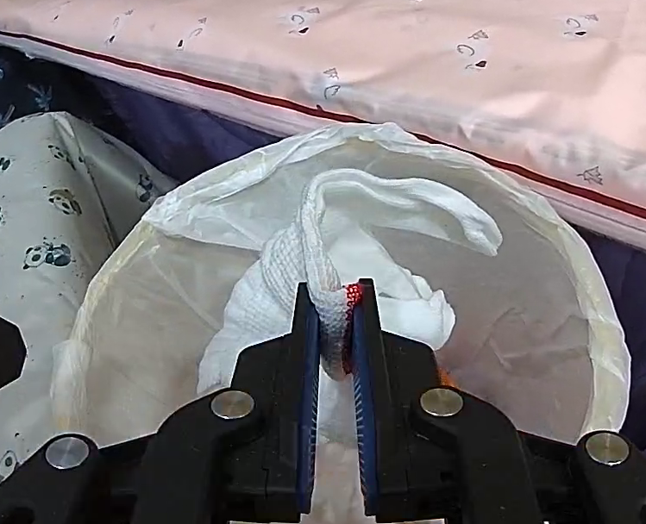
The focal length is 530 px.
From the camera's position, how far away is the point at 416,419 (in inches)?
3.27

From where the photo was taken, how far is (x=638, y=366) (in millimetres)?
526

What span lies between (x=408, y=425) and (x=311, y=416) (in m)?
0.016

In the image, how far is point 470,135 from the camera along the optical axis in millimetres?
241

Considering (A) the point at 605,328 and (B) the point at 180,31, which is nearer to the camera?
(A) the point at 605,328

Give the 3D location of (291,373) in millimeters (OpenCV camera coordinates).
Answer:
(-6, 20, 92)

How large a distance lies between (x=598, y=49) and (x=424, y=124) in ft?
0.361

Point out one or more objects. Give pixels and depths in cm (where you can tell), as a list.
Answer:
- bin (592, 279): 19.3 cm
- white crumpled tissue (385, 210)

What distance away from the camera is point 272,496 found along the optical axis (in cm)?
7.1

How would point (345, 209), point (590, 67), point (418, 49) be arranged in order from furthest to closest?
point (418, 49) > point (590, 67) > point (345, 209)

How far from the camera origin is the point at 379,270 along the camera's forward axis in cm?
13.9

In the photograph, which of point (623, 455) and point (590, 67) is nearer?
point (623, 455)

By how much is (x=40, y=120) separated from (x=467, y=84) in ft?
1.329

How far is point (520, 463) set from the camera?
0.230ft

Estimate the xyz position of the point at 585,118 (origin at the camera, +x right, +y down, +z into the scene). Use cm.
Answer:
(12.0, -6.2, 21.7)

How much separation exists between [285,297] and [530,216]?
0.420 feet

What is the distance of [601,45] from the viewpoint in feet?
0.815

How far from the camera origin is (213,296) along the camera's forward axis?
32.5 cm
